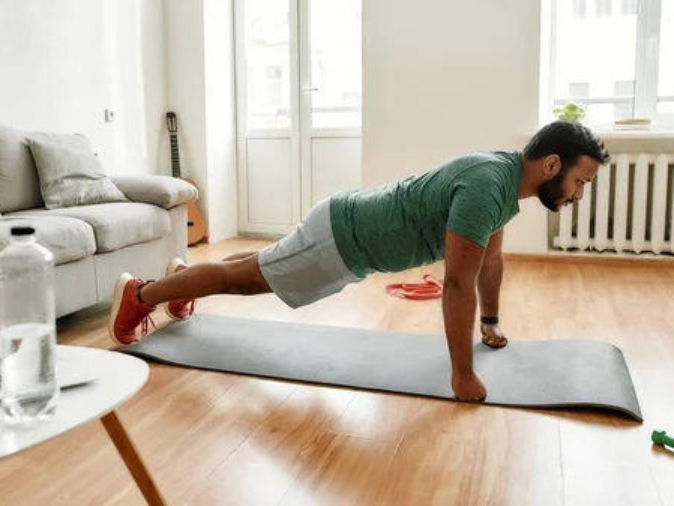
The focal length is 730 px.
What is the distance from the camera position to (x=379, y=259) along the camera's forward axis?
2.17 meters

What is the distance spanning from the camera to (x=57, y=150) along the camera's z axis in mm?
3263

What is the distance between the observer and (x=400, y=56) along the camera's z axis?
4476 millimetres

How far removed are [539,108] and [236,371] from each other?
2844mm

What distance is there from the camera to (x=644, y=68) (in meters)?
4.36

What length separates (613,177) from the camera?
432 centimetres

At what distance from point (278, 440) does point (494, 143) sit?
301 centimetres

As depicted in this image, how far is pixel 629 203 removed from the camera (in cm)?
430

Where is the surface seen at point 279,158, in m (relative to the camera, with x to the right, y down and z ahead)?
(-0.41, -0.67, 5.19)

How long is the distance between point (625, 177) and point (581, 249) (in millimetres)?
480

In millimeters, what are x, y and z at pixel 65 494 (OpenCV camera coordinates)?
(-549, 488, 1455)

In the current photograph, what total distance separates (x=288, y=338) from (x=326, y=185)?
2.61 m

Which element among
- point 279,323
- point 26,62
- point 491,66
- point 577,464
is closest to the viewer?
point 577,464

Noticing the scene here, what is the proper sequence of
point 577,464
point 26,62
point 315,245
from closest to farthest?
point 577,464 < point 315,245 < point 26,62

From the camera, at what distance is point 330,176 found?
5085 millimetres

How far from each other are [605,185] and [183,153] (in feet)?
8.87

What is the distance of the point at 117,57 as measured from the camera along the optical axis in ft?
14.5

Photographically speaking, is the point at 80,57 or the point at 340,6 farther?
the point at 340,6

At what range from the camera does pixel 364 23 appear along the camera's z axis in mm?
4518

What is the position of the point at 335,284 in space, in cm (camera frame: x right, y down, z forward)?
(-1, 10, 224)

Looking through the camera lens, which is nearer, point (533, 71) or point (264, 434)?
point (264, 434)

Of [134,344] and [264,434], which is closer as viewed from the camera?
[264,434]

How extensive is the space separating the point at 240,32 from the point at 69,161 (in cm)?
232
